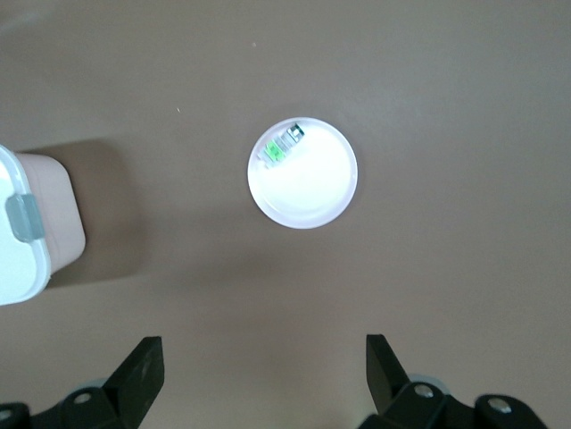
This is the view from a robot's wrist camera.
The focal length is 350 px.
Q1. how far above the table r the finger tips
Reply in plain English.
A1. The fingertips are 452 millimetres off the table.

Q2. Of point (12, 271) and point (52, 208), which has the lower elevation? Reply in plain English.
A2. Of point (12, 271) and point (52, 208), point (52, 208) is lower.

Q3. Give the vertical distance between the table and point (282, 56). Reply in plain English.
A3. Relative to the table, the height of point (282, 56) is 0 millimetres.

